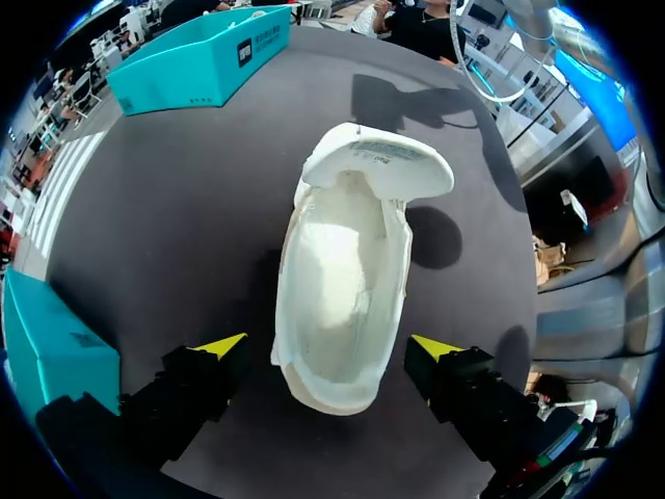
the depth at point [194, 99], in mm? 259 millimetres
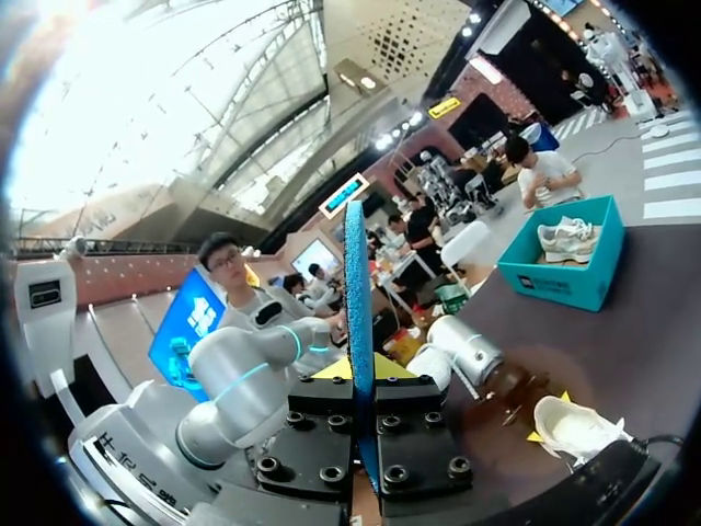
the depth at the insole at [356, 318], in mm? 87 millimetres
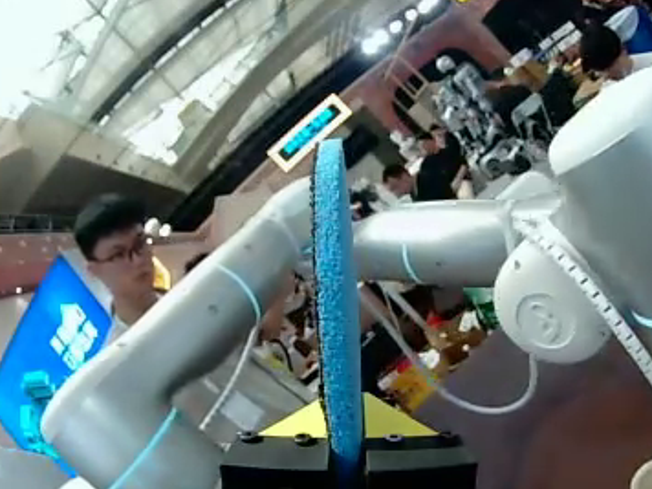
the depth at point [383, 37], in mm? 6349 millimetres
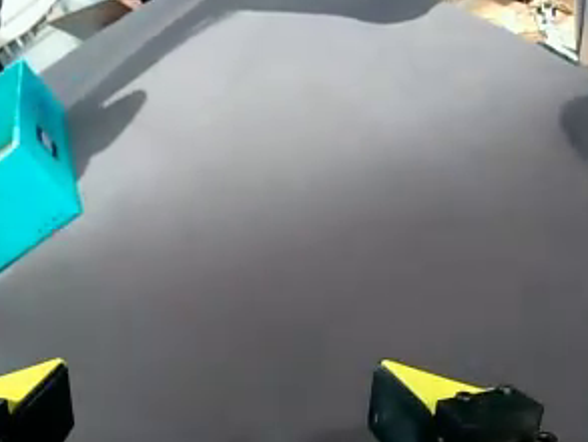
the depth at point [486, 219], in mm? 369 millimetres
